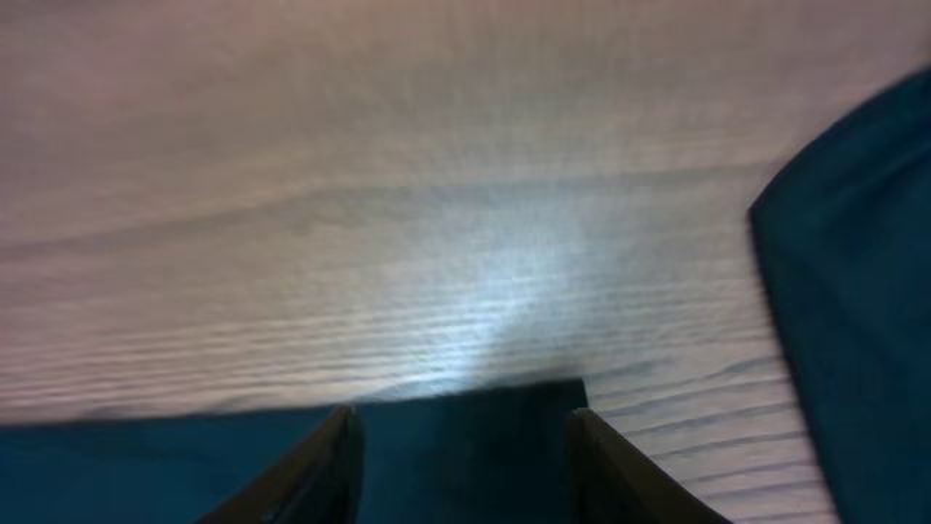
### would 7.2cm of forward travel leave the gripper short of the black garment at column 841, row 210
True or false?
true

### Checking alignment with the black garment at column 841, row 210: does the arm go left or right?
right

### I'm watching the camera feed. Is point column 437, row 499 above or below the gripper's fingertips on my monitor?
below

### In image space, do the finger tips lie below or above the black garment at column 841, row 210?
below

